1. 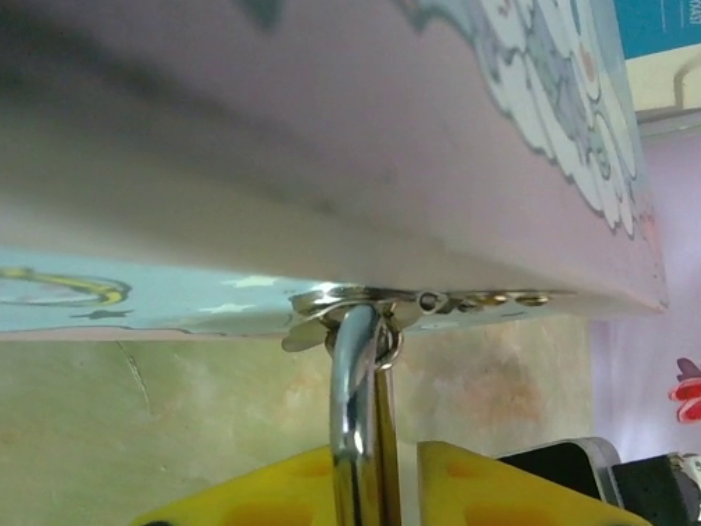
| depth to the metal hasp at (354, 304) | 7.0 cm |
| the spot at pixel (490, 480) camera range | 7.3 cm |
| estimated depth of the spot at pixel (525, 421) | 33.4 cm |
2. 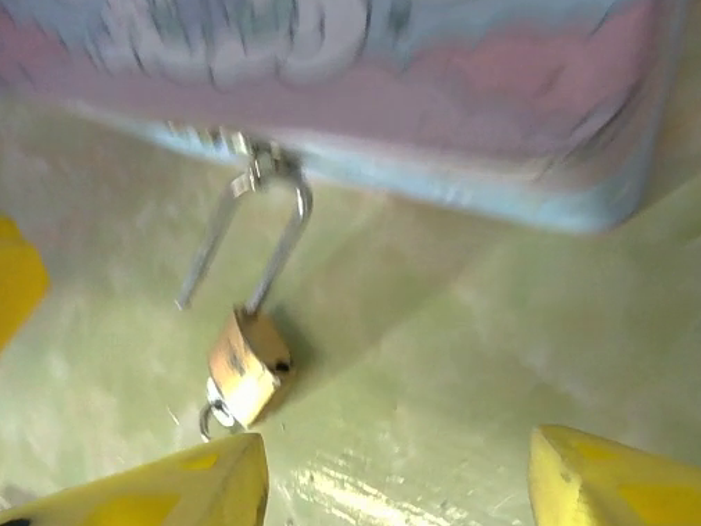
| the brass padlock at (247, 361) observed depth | 16.6 cm |
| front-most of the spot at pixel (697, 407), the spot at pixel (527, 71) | the spot at pixel (527, 71) |
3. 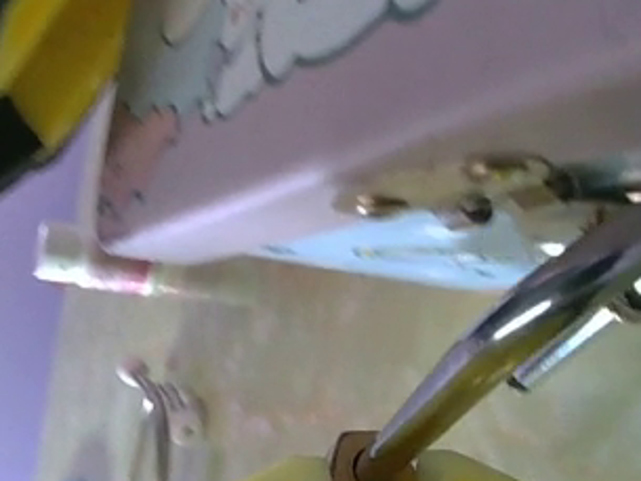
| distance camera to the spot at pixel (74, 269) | 36.8 cm |
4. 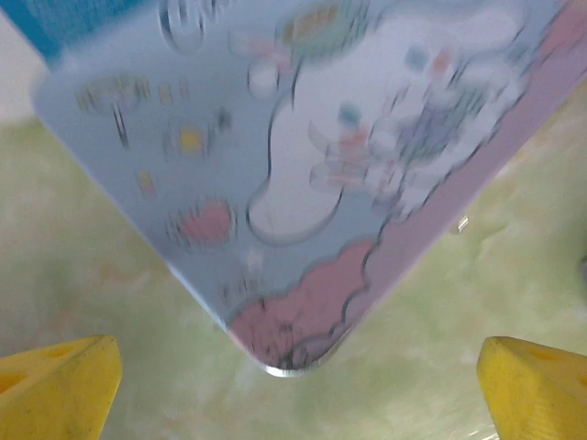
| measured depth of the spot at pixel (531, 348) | 8.1 cm |
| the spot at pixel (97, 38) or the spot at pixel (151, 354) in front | the spot at pixel (97, 38) |
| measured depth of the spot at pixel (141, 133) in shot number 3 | 11.7 cm |
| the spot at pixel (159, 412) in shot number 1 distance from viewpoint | 11.0 cm |
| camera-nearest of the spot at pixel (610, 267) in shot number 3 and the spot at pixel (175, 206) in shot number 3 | the spot at pixel (610, 267) in shot number 3 |
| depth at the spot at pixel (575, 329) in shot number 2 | 13.6 cm |
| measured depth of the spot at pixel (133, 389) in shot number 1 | 10.6 cm |
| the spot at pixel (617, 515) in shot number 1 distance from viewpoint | 6.4 cm |
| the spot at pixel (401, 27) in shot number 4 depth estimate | 12.9 cm |
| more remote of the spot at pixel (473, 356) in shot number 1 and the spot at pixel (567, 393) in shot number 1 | the spot at pixel (567, 393) in shot number 1 |
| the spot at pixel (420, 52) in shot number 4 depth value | 12.6 cm |
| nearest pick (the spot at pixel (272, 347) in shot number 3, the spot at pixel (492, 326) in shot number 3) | the spot at pixel (492, 326) in shot number 3 |
